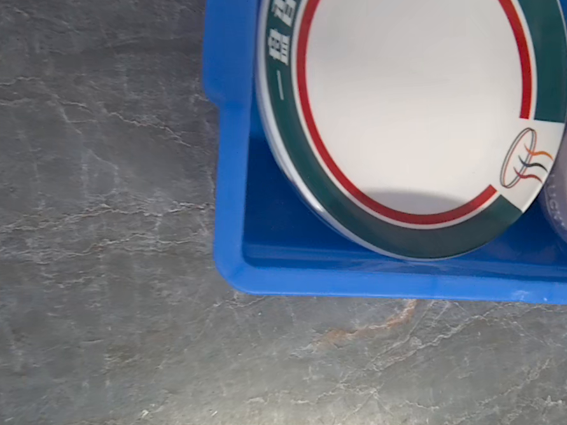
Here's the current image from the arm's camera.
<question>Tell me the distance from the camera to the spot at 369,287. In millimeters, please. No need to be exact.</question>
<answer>202 mm.</answer>
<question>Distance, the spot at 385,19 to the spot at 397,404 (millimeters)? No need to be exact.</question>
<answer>250 mm.</answer>
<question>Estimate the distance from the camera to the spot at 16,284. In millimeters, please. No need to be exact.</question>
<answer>274 mm.</answer>
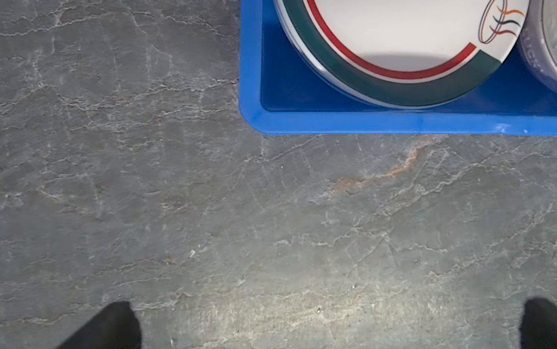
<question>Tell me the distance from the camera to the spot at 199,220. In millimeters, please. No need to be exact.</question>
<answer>325 mm.</answer>
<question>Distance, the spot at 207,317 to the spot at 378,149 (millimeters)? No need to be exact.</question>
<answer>186 mm.</answer>
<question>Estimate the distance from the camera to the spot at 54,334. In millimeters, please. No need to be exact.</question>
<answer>331 mm.</answer>
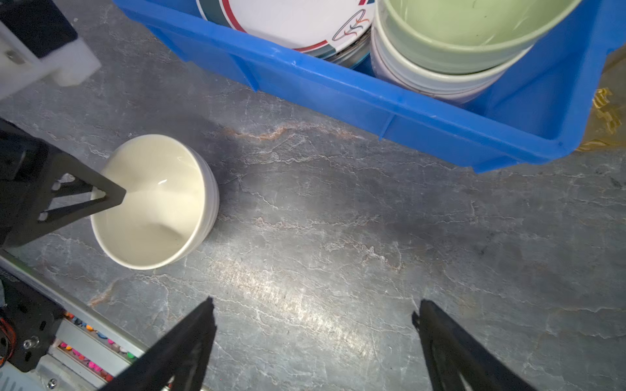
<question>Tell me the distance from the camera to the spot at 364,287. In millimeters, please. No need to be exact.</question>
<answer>229 mm.</answer>
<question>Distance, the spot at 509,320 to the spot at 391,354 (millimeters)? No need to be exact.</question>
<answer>117 mm.</answer>
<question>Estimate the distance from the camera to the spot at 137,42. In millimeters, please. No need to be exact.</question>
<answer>295 mm.</answer>
